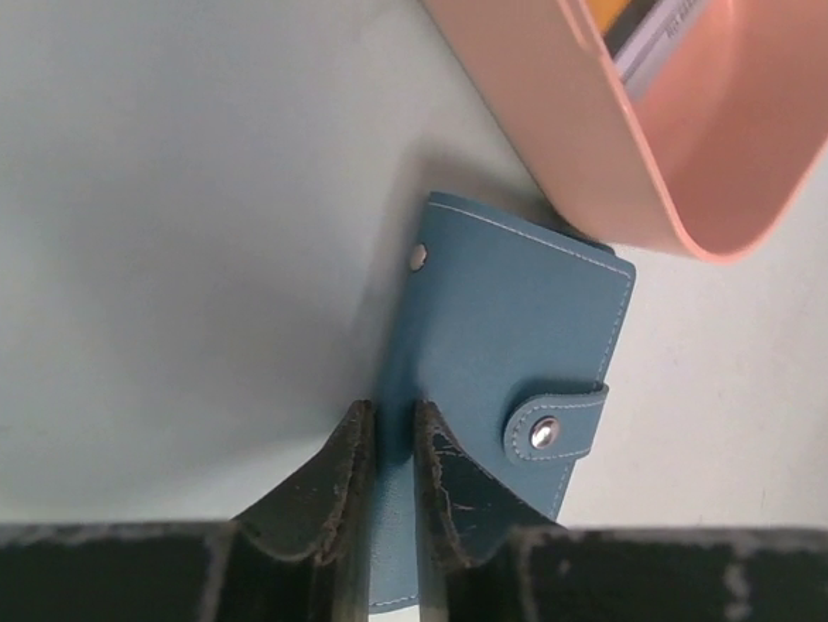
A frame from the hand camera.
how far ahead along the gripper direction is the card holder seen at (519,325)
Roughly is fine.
2cm
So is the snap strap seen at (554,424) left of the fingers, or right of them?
right
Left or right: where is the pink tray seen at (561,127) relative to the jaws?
right
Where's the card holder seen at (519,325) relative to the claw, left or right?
right
